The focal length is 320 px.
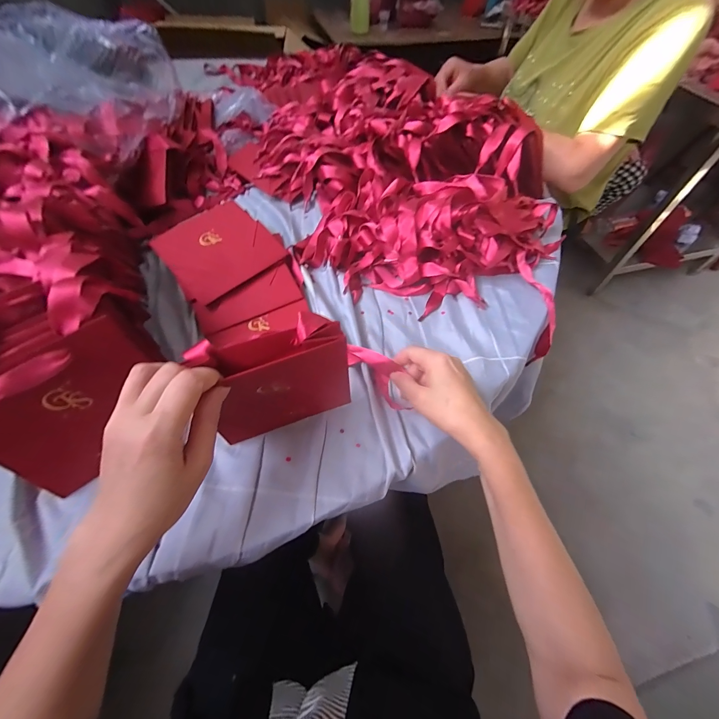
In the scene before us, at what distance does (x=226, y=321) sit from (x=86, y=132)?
0.378 m

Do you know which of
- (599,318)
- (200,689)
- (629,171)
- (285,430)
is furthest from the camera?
(599,318)

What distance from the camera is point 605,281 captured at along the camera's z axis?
151.6 cm

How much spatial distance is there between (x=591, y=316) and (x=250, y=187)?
1.611 meters

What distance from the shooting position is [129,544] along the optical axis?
0.199 metres

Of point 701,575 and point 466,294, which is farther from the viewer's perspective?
point 701,575

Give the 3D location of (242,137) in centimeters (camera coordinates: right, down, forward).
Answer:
(-23.2, -44.0, 63.0)

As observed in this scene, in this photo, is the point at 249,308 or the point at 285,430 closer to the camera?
the point at 285,430

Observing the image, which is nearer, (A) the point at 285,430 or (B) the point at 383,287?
(A) the point at 285,430

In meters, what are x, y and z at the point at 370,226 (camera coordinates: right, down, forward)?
(0.016, -0.196, 0.466)

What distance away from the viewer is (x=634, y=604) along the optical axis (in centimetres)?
96.0

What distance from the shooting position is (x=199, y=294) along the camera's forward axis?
42.3 centimetres

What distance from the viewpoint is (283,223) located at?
1.754 feet

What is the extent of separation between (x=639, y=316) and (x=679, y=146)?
3.273ft

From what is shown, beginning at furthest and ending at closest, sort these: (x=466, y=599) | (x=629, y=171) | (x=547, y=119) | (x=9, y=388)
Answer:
(x=629, y=171)
(x=547, y=119)
(x=466, y=599)
(x=9, y=388)

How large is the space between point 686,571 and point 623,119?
4.237 ft

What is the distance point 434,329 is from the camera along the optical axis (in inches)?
17.01

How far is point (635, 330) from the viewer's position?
1487mm

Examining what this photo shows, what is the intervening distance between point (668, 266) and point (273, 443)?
1997 millimetres

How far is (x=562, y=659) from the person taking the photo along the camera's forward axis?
0.254 metres

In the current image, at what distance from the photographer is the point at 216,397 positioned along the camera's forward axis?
23.4cm

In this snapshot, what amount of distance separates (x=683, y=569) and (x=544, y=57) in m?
1.480

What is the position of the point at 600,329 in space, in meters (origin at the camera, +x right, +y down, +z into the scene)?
(1.141, -0.144, 1.501)
